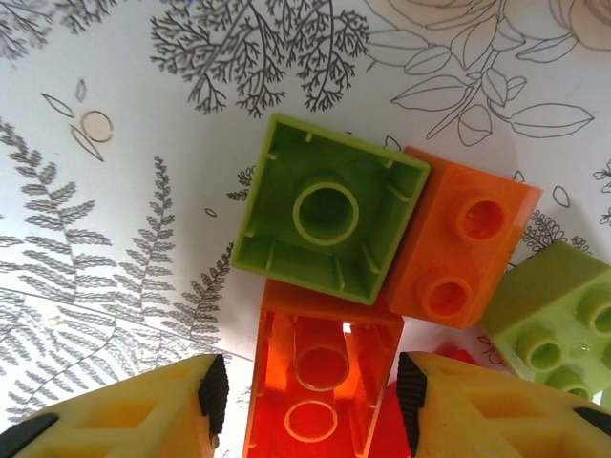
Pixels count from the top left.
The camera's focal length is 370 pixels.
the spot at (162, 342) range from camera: 10.8 cm
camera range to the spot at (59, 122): 8.8 cm
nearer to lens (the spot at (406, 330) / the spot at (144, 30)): the spot at (144, 30)
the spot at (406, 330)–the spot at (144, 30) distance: 10.2 cm
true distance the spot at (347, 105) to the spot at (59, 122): 6.9 cm
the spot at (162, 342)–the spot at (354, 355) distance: 5.6 cm
